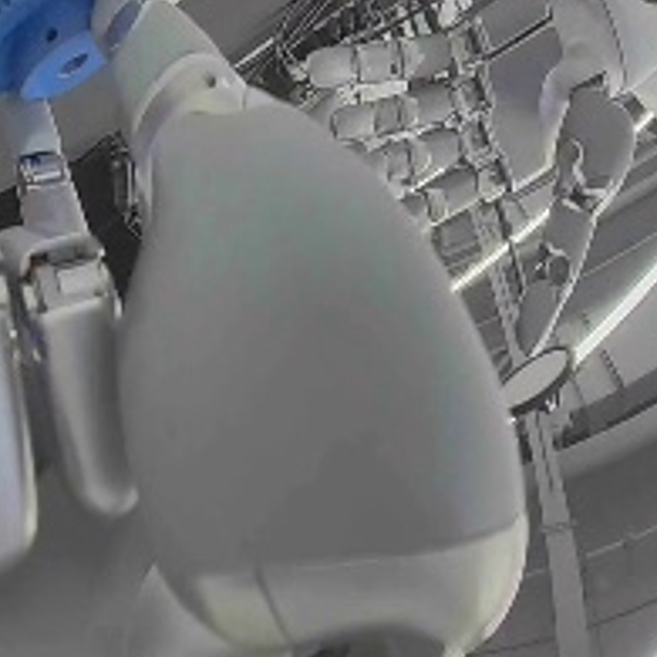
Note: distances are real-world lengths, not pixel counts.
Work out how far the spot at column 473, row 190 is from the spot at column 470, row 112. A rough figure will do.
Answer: 0.03 metres
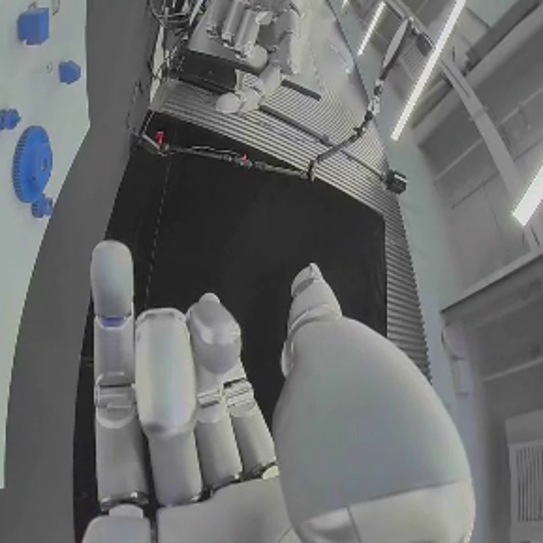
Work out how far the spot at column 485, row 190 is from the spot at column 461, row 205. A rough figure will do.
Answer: 0.33 metres
